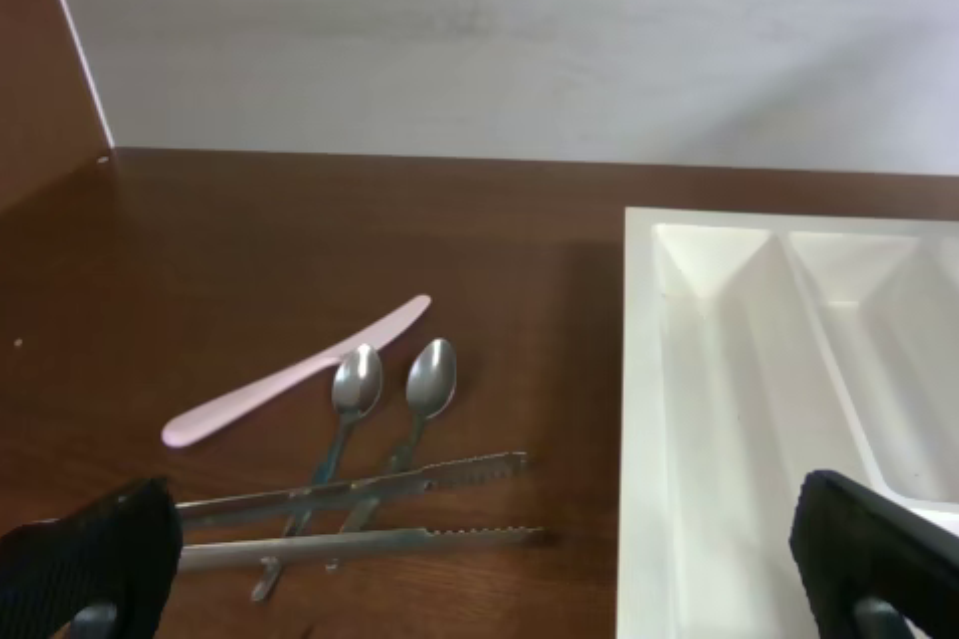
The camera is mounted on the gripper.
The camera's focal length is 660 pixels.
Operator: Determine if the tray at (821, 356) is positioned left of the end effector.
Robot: Nope
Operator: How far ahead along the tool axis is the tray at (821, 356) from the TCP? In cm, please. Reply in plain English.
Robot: The fingertips would come level with the tray at (821, 356) after a forward move of 18.7 cm.
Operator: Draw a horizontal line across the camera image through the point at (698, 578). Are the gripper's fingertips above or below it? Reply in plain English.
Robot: In the camera image, the gripper's fingertips are above the point at (698, 578).
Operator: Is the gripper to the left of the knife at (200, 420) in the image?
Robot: Nope
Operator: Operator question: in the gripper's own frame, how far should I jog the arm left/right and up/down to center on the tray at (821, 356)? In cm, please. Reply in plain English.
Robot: The sideways and vertical offset from the gripper's axis to the tray at (821, 356) is 15.5 cm right and 9.4 cm down.
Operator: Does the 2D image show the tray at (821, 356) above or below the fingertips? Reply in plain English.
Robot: In the 2D image, the tray at (821, 356) is above the fingertips.
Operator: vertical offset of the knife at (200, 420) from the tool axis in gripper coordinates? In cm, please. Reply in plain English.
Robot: The TCP, moving up or down in the tool frame to center on the knife at (200, 420), needs to go 14.8 cm down.
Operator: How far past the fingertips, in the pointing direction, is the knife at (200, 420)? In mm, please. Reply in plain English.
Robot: The approach-axis offset between the TCP and the knife at (200, 420) is 206 mm.
